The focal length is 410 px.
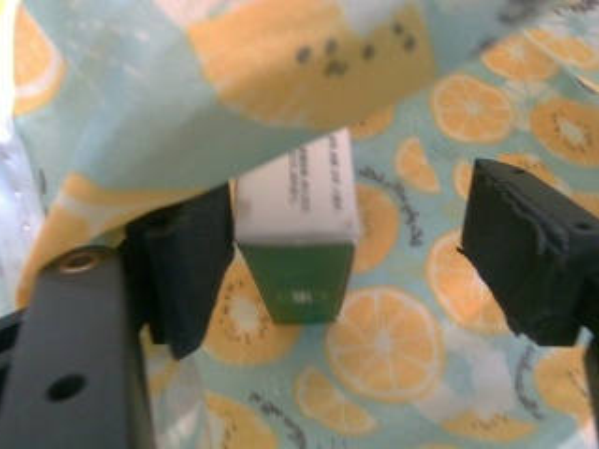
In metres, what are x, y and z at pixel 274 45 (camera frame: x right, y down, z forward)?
(-0.004, -0.027, 0.061)

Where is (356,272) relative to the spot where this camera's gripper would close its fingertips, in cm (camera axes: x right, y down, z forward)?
(1.5, 2.6, 7.6)

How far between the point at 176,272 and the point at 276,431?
0.339ft

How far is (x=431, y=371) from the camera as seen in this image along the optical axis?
16.1cm

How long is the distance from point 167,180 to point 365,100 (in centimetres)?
3.7

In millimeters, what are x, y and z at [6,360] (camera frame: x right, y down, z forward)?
(-46, 21, 66)

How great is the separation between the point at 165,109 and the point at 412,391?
5.56 inches

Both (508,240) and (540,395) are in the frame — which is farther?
(540,395)

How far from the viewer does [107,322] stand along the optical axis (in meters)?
0.061

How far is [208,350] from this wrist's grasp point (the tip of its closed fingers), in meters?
0.095

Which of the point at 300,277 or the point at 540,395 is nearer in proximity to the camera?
the point at 300,277

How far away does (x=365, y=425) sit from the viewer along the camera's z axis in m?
0.151

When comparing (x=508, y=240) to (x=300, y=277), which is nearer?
(x=508, y=240)

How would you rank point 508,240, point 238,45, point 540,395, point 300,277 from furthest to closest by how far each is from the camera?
point 540,395 > point 300,277 > point 508,240 > point 238,45

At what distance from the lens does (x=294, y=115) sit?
6.6 cm

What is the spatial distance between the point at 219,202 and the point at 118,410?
0.054m

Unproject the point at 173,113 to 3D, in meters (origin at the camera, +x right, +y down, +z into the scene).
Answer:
(-0.020, -0.018, 0.067)

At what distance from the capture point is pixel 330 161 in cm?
9.9

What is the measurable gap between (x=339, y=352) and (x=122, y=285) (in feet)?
0.380

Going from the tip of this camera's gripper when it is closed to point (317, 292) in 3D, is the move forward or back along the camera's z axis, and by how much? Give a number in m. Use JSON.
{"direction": "forward", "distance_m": 0.028}

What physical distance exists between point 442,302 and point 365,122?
0.338ft

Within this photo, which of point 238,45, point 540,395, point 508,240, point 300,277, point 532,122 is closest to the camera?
point 238,45

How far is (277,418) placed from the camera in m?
0.155

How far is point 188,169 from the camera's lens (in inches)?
2.87

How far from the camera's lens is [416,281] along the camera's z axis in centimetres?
18.0

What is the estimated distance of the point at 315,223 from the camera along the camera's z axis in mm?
98

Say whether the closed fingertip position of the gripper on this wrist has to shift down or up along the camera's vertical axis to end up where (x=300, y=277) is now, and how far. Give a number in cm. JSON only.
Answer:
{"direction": "down", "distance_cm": 2.0}
